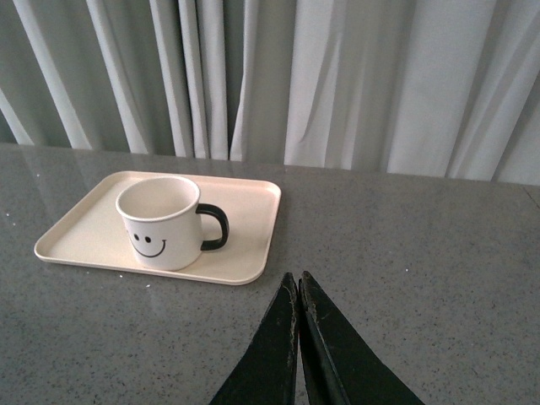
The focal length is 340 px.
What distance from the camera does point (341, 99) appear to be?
0.54 m

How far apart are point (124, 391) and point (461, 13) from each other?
1.891 ft

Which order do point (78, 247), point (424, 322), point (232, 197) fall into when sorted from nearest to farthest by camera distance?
1. point (424, 322)
2. point (78, 247)
3. point (232, 197)

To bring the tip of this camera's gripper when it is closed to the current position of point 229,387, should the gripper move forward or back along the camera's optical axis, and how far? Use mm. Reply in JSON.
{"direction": "back", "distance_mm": 42}

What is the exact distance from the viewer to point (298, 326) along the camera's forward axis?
0.277 ft

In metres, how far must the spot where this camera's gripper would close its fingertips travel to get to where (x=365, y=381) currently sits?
0.04

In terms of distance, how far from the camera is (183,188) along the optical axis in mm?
427

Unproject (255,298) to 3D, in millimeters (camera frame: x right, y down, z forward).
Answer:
(-17, 103, 376)

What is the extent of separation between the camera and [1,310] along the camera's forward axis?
36.1cm

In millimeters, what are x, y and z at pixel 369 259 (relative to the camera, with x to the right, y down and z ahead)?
(127, 67, 427)

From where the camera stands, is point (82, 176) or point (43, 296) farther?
point (82, 176)

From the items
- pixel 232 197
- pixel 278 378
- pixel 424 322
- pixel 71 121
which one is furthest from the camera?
pixel 71 121

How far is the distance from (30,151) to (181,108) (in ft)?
1.14

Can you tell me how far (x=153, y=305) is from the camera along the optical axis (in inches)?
14.48

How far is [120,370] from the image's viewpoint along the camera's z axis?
30.6 cm

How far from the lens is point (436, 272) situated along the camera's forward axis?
1.346 feet

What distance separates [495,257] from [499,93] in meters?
0.24

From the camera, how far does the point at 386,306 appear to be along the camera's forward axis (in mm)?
367

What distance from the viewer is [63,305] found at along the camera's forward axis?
0.36m

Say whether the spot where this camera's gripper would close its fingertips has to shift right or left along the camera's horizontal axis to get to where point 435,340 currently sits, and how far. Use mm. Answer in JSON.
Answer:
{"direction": "right", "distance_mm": 158}

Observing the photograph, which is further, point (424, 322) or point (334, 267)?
point (334, 267)

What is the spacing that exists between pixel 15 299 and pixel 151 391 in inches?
8.18

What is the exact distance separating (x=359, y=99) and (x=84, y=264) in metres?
0.46

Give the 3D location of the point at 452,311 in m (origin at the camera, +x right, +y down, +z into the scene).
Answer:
(0.198, 0.114, 0.361)

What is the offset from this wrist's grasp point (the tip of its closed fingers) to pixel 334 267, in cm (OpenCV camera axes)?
(7.1, 5.2, 31.5)

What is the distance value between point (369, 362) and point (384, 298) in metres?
0.34

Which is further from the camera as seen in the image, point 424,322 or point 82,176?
point 82,176
